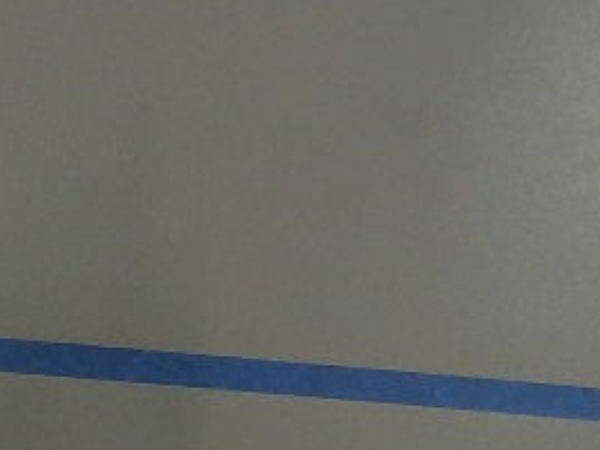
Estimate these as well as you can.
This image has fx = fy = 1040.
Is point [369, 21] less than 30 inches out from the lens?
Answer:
Yes.
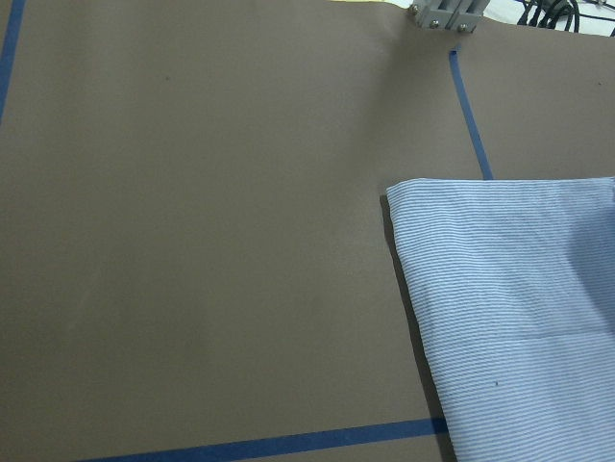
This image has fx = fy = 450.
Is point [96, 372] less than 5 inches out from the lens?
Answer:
No.
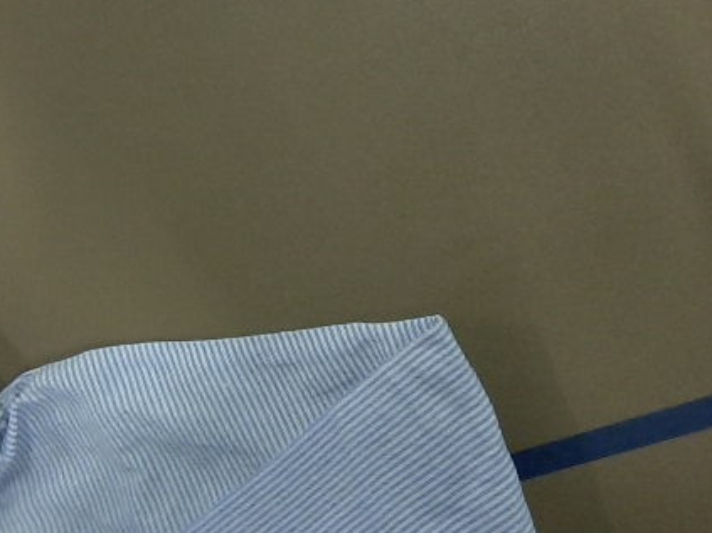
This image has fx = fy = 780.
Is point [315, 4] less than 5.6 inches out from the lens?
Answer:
No.
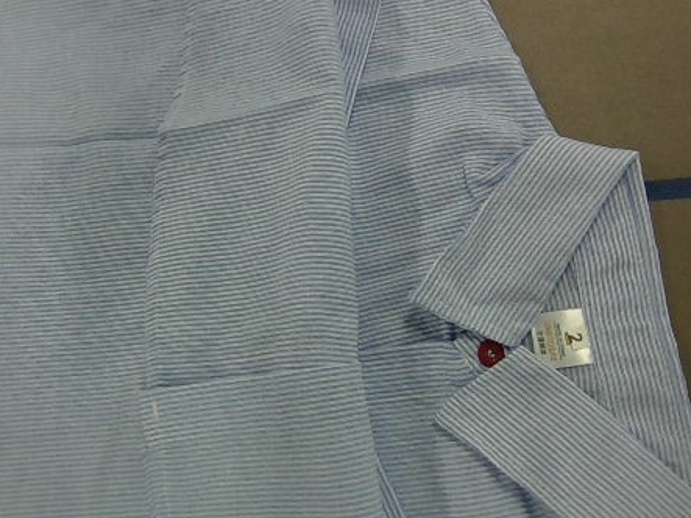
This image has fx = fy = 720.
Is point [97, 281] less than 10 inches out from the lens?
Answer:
No.
